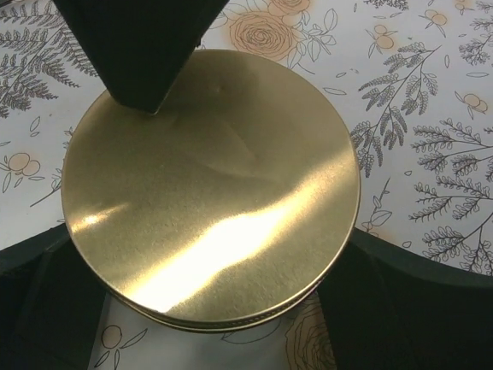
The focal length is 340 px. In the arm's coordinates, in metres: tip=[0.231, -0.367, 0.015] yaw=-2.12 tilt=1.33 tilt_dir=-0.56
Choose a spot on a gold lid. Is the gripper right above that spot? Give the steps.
Gold lid: pixel (211, 208)
Where the gripper would land: (209, 208)
Gap right in the image ≈ -0.002 m
Gap up in the image ≈ -0.021 m
Image right, in the arm's axes = (cos(yaw), sin(yaw)) = (cos(-2.12), sin(-2.12)) = (-0.522, -0.853)
Image up, in the arm's axes = (-sin(yaw), cos(yaw)) = (0.853, -0.522)
Move = gap right * image right + gap up * image up = -0.002 * (-0.522, -0.853) + (-0.021) * (0.853, -0.522) = (-0.017, 0.013) m
New position = tip + move = (0.231, -0.367) + (-0.017, 0.013) = (0.214, -0.354) m
Distance to move = sqrt((-0.017)^2 + 0.013^2) = 0.021 m
Lined up (within 0.02 m)? 0.021 >= 0.02, so no
